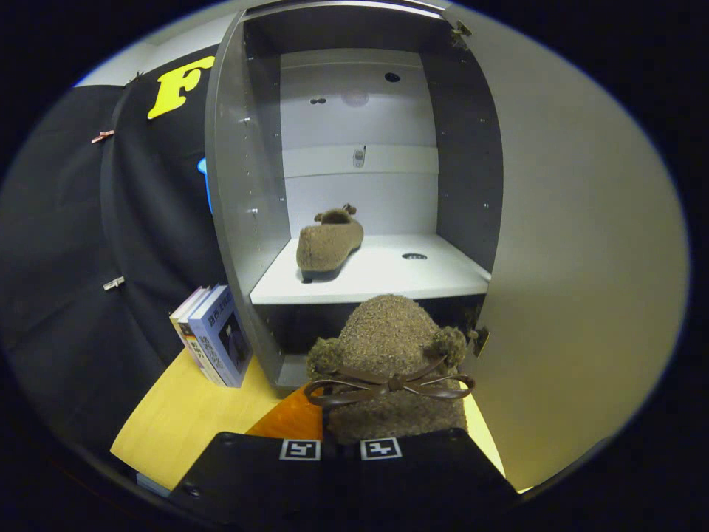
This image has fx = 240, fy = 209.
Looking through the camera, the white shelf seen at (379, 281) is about 0.325 m away.
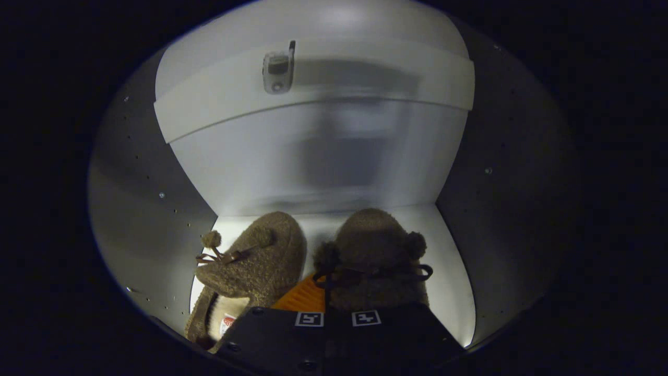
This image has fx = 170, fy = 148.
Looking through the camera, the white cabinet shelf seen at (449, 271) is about 0.137 m away.
